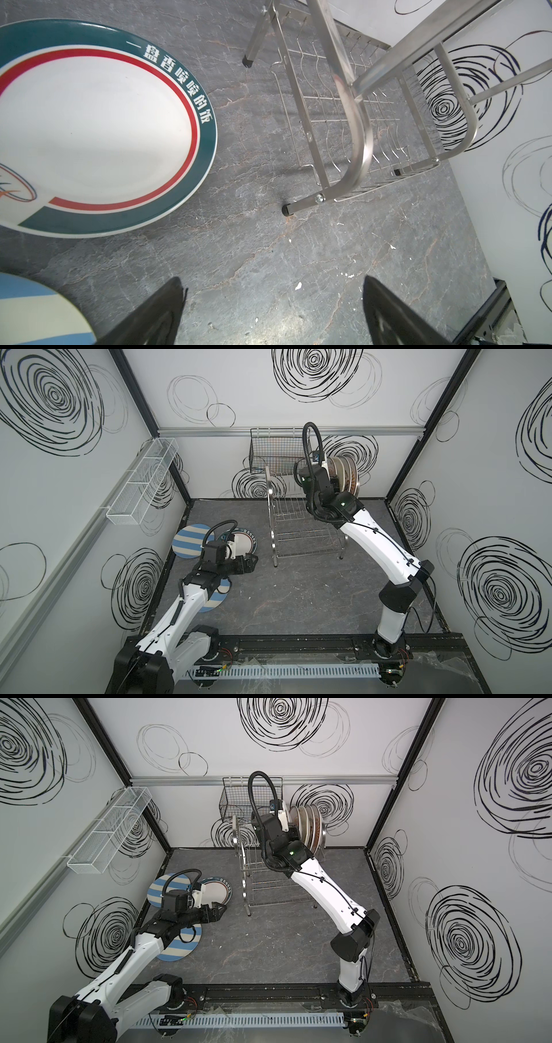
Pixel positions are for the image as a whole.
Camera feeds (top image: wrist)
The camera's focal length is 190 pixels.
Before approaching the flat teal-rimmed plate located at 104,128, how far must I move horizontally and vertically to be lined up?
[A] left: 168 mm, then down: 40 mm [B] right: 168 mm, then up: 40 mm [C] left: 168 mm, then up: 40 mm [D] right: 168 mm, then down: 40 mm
C
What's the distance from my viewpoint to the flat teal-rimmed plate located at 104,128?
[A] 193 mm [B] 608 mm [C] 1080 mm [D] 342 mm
A
